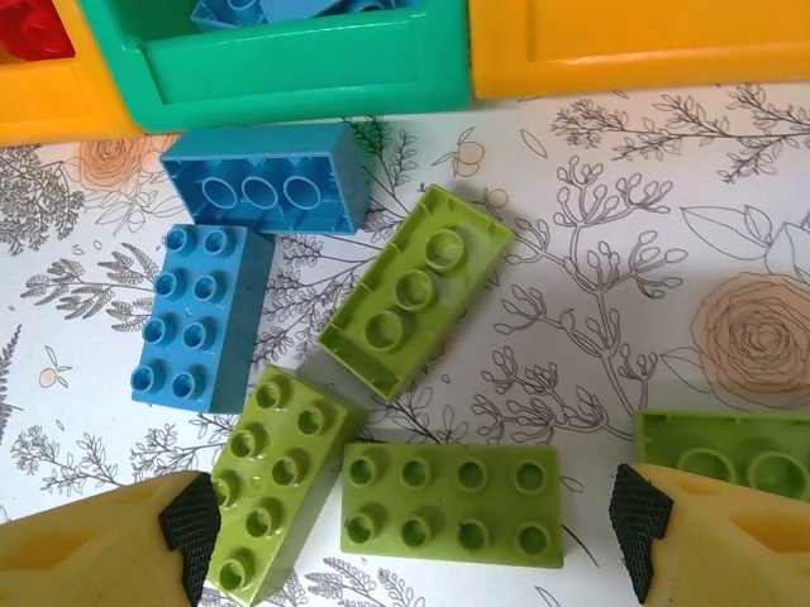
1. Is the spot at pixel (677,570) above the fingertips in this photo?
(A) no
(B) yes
A
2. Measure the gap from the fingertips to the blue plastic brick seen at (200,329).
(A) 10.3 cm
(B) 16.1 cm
A
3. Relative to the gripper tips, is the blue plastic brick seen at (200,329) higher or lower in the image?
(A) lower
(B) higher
B
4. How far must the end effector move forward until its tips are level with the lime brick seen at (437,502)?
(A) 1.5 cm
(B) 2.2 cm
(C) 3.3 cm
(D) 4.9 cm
C
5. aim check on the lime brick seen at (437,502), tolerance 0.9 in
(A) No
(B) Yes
A
